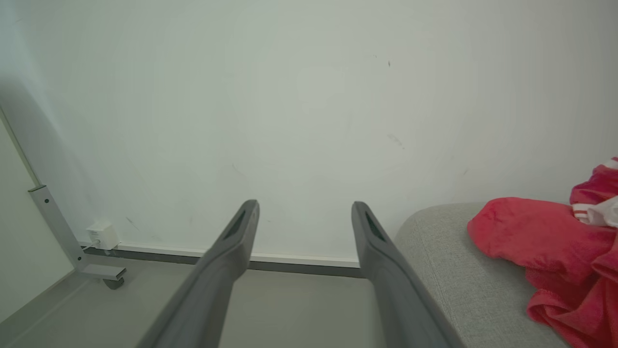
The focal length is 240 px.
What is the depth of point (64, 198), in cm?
87.0
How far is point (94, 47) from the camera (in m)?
0.586
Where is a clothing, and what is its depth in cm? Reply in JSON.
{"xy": [555, 256], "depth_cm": 20.6}
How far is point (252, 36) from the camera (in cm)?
51.2
